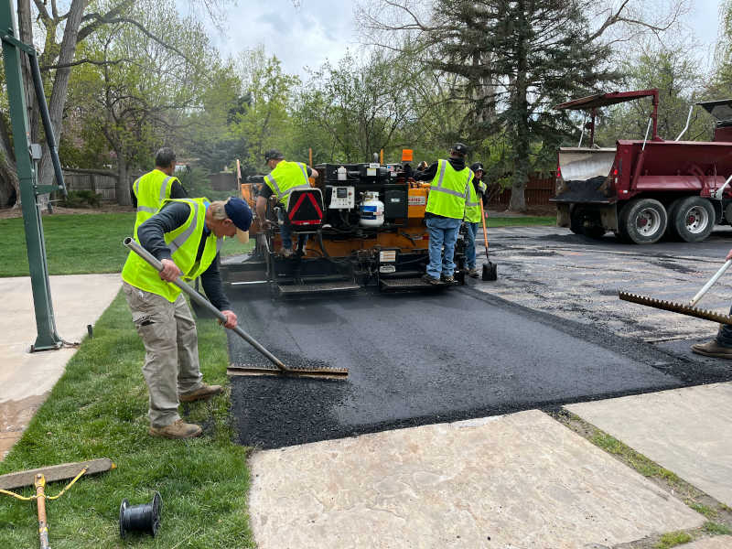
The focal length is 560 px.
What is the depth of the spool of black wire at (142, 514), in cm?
231.8
